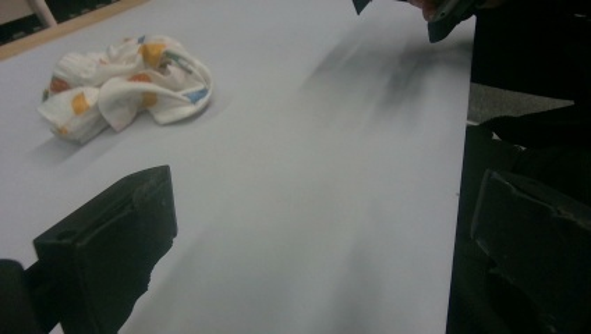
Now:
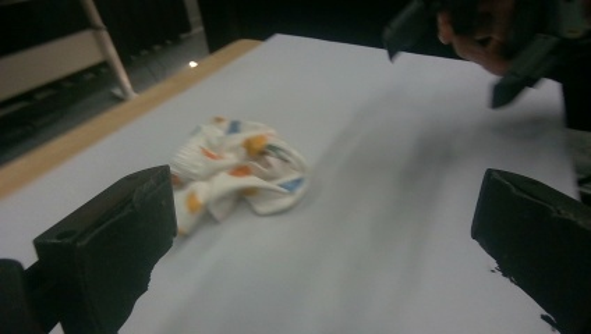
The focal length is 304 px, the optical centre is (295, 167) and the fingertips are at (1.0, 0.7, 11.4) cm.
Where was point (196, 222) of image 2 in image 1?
[87, 127]
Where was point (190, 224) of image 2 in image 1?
[77, 126]
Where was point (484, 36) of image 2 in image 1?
out of view
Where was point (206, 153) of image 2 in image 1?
[101, 61]
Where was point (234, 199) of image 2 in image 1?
[133, 109]
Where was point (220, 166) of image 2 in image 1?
[114, 71]
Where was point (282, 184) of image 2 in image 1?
[184, 94]
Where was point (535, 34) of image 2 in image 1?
out of view
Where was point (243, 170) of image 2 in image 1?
[140, 77]
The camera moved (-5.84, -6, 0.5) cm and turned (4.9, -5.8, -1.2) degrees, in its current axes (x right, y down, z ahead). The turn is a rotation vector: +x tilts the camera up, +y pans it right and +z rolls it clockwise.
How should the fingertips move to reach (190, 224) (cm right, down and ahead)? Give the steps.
Match in image 1: (77, 126)
Lens distortion: small
With the camera's turn undone = (77, 126) rotated by (-4.9, 5.8, 1.2) degrees = (123, 150)
Shift in y = 150 - 224 = -74 px
Pixels from centre = 150 - 167 = -17 px
Depth = (focal length × move down - pixels from centre × move ahead) / shift = (304 × (-6) - (-17) × 0.5) / (-74) = (-1824 - (-8.5)) / (-74) = -1815.5 / (-74) = 24.5 cm
Right of the camera = (x - centre x) × depth / focal length = (190 - 295) × 24.5 / 304 = -8.5 cm
Down from the camera = (y - centre y) × depth / focal length = (224 - 167) × 24.5 / 304 = 4.6 cm
From the fingertips = (right, down, depth) - fingertips = (-8.5, 4.6, 24.5) - (1.0, 0.7, 11.4) = (-9.5, 3.9, 13.1) cm
Would the fingertips close on that exact spot? no
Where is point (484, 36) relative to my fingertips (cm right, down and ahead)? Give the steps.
Match in image 1: out of view, so can't triangulate
Depth ≈ 23.2 cm
Right of the camera ≈ 14.6 cm
Down from the camera ≈ -10.1 cm
From the fingertips = (right, down, depth) - fingertips = (14.6, -10.1, 23.2) - (1.0, 0.7, 11.4) = (13.6, -10.8, 11.8) cm
Would the fingertips close on that exact spot? no
